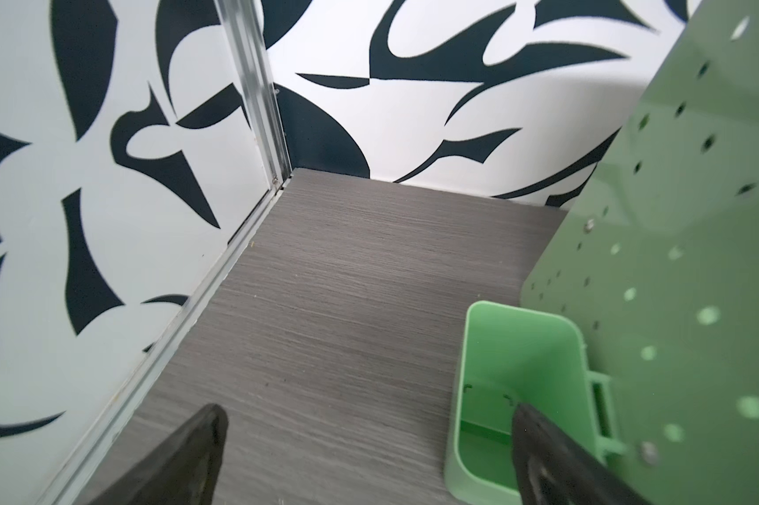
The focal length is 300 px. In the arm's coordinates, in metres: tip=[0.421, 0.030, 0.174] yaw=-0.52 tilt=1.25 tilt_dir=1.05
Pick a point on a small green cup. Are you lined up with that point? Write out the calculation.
Small green cup: at (522, 349)
Going straight down, the gripper lands at: (363, 502)
Gap right in the picture ≈ 0.108 m
Gap up in the picture ≈ 0.065 m
Picture right, in the arm's axes = (cos(yaw), sin(yaw)) = (cos(-0.52), sin(-0.52)) = (0.868, -0.497)
Picture up, in the arm's axes = (-sin(yaw), cos(yaw)) = (0.497, 0.868)
Move = gap right × picture right + gap up × picture up = 0.108 × (0.868, -0.497) + 0.065 × (0.497, 0.868) = (0.126, 0.003) m
Target = tip + move = (0.421, 0.030) + (0.126, 0.003) = (0.547, 0.033) m
Length of the move = √(0.126² + 0.003²) = 0.126 m
Lined up (within 0.02 m)? 0.126 ≥ 0.02, so no
